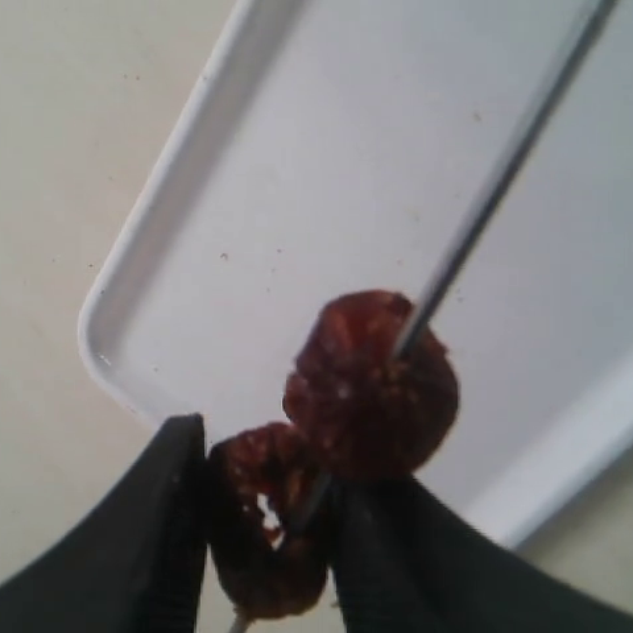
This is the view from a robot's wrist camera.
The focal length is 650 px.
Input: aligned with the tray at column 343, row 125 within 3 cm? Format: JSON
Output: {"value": false}
